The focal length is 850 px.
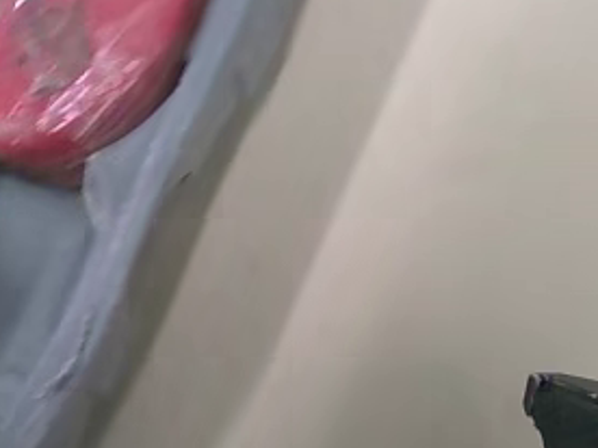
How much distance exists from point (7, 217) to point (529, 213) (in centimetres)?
8.4

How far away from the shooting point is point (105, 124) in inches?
4.79

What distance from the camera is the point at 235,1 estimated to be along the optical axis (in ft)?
0.404

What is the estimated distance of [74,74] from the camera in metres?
0.124

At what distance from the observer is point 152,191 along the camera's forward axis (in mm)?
119

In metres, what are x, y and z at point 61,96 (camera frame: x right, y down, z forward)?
(-0.035, -0.019, 0.123)

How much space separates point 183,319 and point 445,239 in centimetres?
4.2

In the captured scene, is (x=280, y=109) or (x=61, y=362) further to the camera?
(x=280, y=109)

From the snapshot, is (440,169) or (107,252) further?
(440,169)

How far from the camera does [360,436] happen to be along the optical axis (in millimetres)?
127

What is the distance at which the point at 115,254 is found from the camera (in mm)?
117

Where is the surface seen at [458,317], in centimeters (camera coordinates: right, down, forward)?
(2.3, 1.4, 12.9)

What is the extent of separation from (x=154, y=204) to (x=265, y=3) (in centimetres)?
3.4

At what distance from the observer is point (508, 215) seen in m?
0.133

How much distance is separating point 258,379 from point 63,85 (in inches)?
2.10

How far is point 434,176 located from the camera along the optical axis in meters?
0.138

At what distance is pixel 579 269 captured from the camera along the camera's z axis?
126 mm

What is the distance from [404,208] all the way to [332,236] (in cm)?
1.2

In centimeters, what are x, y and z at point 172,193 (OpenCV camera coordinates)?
(-1.9, -0.4, 12.3)

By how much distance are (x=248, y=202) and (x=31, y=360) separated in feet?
0.143
